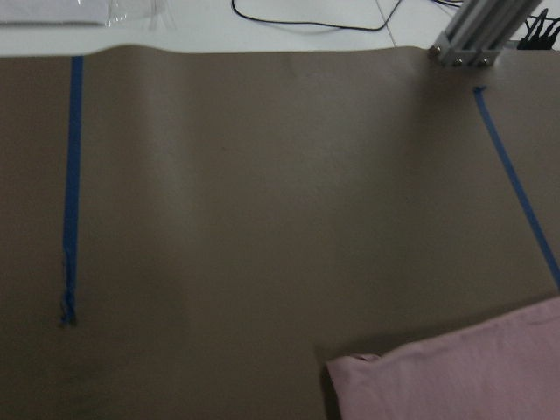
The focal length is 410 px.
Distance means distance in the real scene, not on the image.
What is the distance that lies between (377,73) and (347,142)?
0.098 meters

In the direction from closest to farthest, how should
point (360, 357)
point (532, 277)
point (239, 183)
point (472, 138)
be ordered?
1. point (360, 357)
2. point (239, 183)
3. point (532, 277)
4. point (472, 138)

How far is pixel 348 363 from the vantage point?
302 mm

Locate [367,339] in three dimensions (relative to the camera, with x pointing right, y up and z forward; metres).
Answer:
(0.067, -0.097, 0.313)

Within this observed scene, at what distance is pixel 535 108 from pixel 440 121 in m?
0.133

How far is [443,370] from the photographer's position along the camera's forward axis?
0.316m

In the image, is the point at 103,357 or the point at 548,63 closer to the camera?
the point at 103,357

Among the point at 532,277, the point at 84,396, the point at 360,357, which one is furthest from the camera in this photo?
the point at 532,277

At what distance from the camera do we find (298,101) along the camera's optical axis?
0.389 metres

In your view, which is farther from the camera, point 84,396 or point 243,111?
point 243,111

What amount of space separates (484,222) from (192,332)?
28.0 centimetres

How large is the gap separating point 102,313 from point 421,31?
59.6 cm

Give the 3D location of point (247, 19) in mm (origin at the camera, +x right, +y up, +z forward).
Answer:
(-45, 260, 548)

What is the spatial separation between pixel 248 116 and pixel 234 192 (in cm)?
7.9

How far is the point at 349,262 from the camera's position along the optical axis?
1.096 ft

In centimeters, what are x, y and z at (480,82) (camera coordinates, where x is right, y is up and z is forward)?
(22.5, 14.6, 45.6)

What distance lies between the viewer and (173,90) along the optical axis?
36.2 cm

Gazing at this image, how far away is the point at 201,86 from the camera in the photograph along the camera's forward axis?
37.1cm

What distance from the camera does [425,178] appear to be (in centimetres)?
38.5

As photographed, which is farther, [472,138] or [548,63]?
[548,63]

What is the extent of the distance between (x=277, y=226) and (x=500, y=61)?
0.355m

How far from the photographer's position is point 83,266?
0.287 m

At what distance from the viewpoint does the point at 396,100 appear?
417mm
